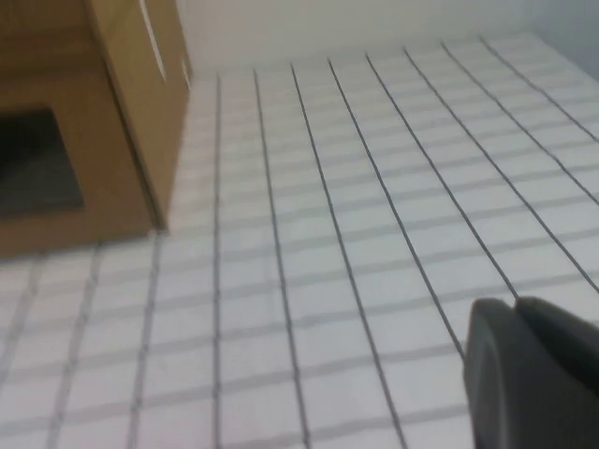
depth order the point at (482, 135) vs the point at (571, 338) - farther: The point at (482, 135)
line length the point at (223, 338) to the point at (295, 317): 4.7 centimeters
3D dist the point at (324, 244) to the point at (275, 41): 39.1 centimeters
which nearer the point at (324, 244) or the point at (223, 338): The point at (223, 338)
